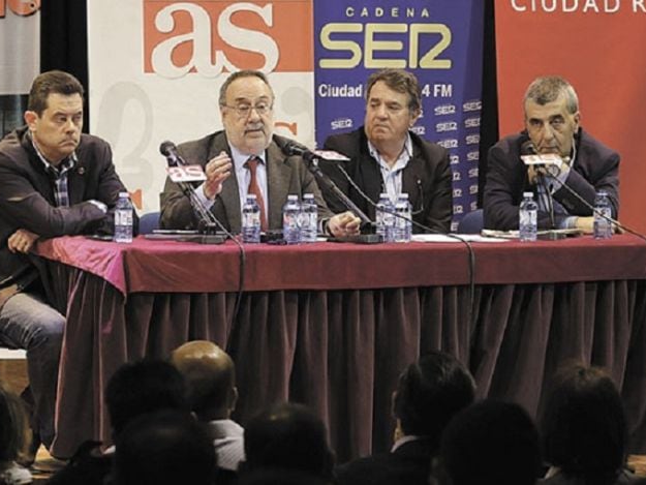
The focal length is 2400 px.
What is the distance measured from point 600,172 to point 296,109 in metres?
2.19

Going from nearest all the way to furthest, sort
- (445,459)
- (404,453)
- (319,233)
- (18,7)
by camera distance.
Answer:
(445,459) < (404,453) < (319,233) < (18,7)

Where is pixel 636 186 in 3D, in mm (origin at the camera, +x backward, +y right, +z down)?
(-11433, 1491, -266)

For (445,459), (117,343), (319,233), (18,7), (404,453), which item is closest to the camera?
(445,459)

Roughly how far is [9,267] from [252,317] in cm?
149

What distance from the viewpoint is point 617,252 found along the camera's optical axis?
8.00 metres

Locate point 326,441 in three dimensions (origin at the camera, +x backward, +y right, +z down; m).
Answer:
(-4.19, 0.01, 0.35)

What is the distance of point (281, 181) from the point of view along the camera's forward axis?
29.8ft

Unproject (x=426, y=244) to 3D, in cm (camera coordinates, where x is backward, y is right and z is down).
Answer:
(-780, 34, 1)

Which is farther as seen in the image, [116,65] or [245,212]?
[116,65]

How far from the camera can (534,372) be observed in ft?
25.9

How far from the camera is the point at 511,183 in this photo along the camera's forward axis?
372 inches

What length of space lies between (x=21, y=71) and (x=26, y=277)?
8.63 ft

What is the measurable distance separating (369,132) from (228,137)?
0.77m

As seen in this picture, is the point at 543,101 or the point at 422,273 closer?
the point at 422,273

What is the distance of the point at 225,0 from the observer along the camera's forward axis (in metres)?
11.2

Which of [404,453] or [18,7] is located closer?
[404,453]

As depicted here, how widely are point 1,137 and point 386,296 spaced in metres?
3.89

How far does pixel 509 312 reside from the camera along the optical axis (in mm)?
7878

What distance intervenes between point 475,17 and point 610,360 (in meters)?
3.84

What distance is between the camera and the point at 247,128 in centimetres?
899

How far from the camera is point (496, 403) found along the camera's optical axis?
4.16 m

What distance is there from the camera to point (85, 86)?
11206 mm
